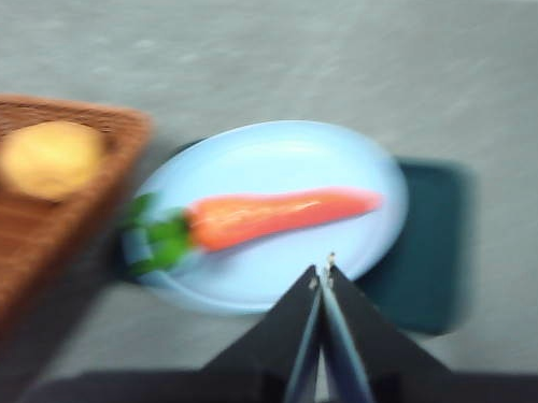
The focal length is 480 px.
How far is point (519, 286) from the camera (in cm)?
33.3
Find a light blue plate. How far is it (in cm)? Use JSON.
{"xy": [275, 156], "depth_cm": 42.7}
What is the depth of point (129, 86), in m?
0.570
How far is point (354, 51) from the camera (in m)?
0.592
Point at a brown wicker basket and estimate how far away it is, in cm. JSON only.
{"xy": [23, 236], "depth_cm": 38.6}
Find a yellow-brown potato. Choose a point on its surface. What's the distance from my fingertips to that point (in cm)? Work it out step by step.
Where the fingertips would meet: pixel (325, 300), depth ≈ 12.3 cm
Yellow-brown potato: pixel (48, 159), depth ≈ 37.0 cm
Ahead = object depth - fingertip depth = 37.0 - 12.3 = 24.7 cm
Right of the fingertips ≈ -20.8 cm
Down from the fingertips ≈ -4.9 cm
Total distance = sqrt(ahead^2 + right^2 + down^2) = sqrt(24.7^2 + (-20.8)^2 + (-4.9)^2) = 32.7 cm
